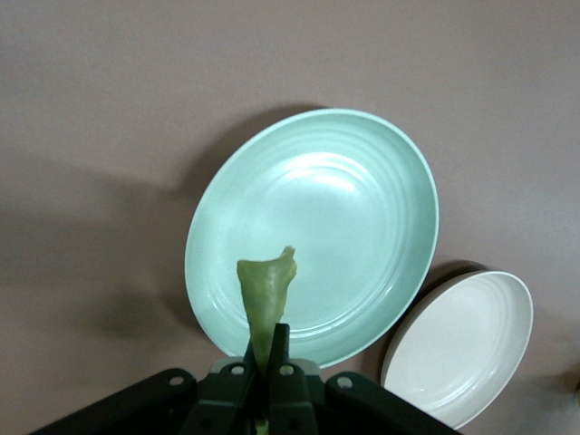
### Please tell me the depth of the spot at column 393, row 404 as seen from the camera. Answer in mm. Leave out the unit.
99

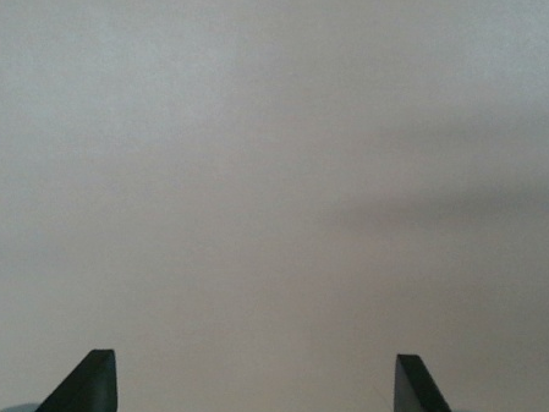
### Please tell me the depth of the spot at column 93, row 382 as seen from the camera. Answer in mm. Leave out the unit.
135

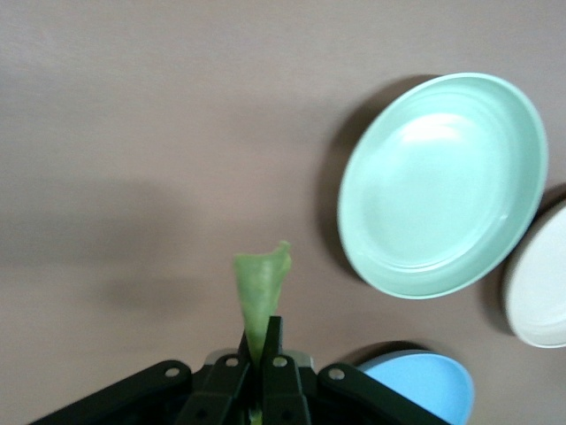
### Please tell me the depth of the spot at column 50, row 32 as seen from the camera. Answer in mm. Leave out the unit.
207

